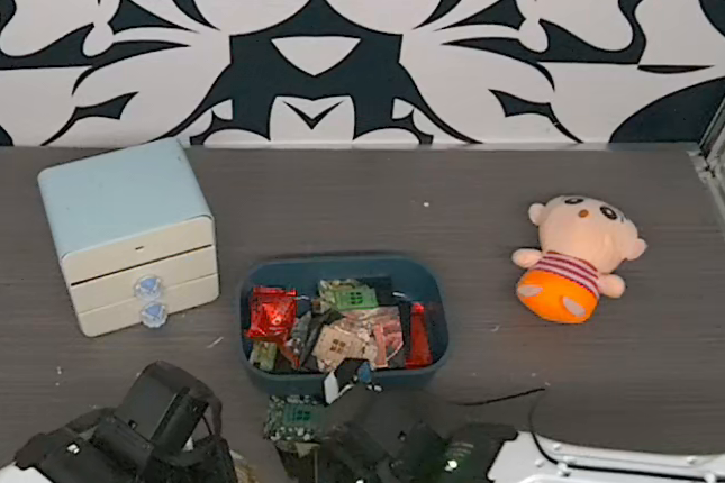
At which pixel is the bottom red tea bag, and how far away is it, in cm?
(418, 357), 99.7 cm
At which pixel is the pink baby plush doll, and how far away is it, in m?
(585, 242), 1.025 m
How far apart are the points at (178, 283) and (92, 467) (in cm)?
40.8
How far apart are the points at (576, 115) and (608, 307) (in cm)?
34.1
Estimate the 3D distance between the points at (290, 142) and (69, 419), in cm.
67.5
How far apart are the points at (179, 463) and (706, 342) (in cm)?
68.2
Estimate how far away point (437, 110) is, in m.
1.224
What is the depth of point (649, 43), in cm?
113.7
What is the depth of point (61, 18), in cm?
109.8
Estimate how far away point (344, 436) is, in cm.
67.4
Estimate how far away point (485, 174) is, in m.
1.234
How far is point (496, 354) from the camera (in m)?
1.028
